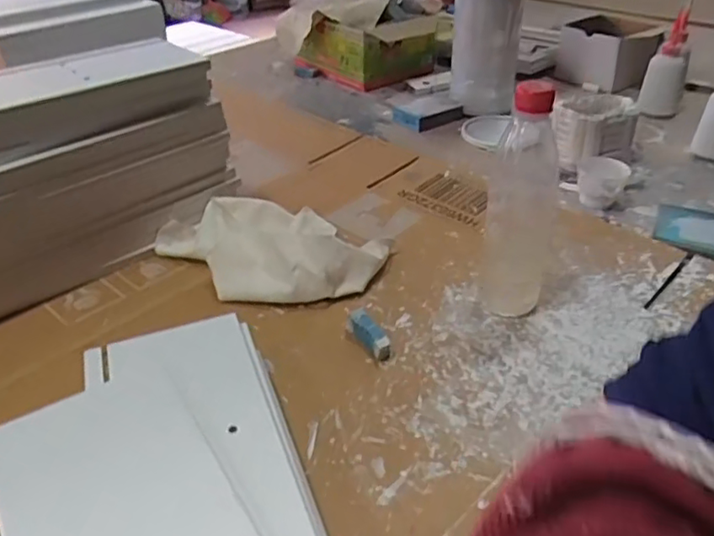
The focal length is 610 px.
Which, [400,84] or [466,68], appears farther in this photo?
[400,84]

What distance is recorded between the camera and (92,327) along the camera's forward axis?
1.959 feet

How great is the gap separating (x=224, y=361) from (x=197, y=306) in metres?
0.17

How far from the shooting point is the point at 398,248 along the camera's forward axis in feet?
2.29

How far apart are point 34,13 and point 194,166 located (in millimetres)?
1548

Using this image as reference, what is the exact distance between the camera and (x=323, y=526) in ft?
1.38

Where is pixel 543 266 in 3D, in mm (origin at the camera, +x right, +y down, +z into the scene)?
(202, -1, 656)

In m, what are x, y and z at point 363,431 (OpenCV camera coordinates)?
(0.005, 0.131, 0.491)

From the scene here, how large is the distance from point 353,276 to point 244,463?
26.9 cm

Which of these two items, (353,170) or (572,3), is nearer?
(353,170)

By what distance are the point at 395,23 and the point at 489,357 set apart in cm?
78.1

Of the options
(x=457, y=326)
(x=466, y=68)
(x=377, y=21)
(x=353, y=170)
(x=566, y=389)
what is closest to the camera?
(x=566, y=389)

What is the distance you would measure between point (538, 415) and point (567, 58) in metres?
0.94

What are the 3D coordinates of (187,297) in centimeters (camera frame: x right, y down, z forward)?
(-17.5, 3.1, 63.6)

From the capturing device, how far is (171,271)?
26.54 inches

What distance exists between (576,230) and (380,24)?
0.60m

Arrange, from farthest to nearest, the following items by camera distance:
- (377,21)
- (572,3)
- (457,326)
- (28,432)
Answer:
(572,3), (377,21), (457,326), (28,432)

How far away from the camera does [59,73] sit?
0.64 m

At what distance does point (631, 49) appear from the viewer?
1.07 m

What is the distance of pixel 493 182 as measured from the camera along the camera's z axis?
2.747 feet

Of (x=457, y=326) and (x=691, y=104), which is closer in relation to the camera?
(x=457, y=326)

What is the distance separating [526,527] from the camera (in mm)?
241

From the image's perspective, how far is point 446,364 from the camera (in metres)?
0.55
